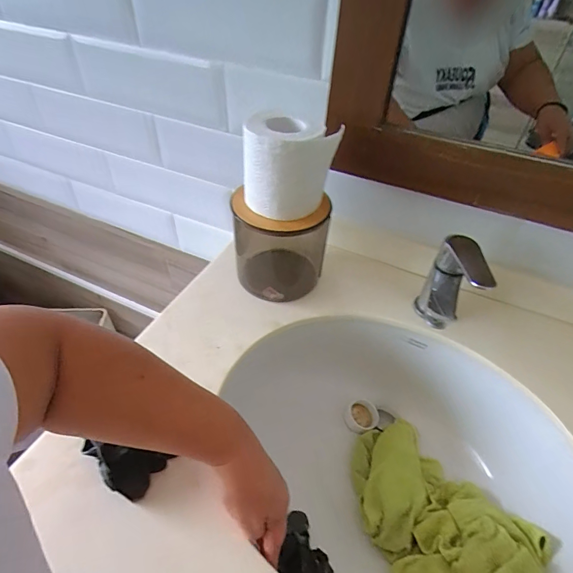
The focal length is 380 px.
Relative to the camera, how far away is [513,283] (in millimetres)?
541

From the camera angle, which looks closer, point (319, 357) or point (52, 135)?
point (319, 357)

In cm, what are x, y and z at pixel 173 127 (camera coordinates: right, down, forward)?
(-18.3, -25.9, 61.3)

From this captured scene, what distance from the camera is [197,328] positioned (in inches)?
19.39

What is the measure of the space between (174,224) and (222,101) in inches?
10.23

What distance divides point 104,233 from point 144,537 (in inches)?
28.54

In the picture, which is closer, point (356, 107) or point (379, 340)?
point (356, 107)

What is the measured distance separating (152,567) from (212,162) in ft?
1.87

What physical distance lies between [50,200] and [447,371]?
920mm

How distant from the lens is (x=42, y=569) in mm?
207

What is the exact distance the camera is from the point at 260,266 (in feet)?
1.90

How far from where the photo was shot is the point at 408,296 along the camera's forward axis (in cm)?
56.7

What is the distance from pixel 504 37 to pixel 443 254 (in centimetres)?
72.0

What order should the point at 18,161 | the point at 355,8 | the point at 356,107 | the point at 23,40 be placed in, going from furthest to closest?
1. the point at 18,161
2. the point at 23,40
3. the point at 356,107
4. the point at 355,8

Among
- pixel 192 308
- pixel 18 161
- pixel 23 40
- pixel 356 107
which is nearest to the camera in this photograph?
pixel 356 107

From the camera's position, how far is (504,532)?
0.42m

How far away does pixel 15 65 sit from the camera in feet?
2.09

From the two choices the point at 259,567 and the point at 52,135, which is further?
the point at 52,135

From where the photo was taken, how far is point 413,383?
0.57 metres

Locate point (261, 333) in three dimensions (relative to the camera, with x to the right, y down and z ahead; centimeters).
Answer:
(-3.3, 6.2, 49.9)

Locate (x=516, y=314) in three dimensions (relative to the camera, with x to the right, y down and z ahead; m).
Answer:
(0.334, 0.041, 0.548)

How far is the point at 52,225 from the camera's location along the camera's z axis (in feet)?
3.15

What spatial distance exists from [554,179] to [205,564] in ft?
1.73
